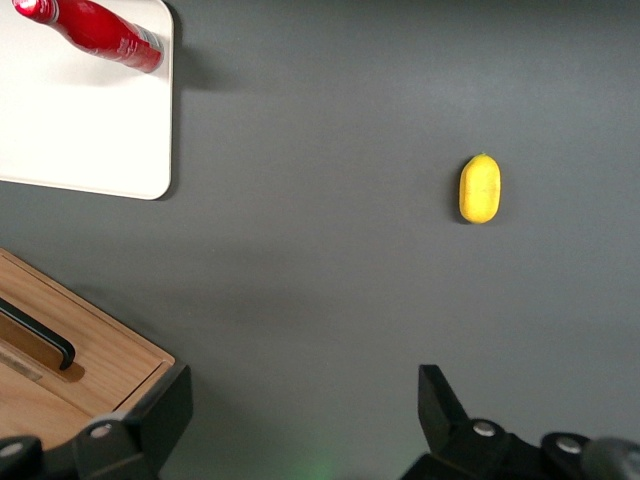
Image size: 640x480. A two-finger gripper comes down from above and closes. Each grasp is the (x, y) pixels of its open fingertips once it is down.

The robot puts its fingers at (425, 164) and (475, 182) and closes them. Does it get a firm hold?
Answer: No

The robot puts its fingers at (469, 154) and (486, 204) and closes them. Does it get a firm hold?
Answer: No

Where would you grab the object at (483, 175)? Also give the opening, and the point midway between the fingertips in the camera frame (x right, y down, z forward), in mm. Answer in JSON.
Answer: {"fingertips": [[450, 188], [501, 187]], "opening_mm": 64, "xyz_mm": [196, -68, 496]}

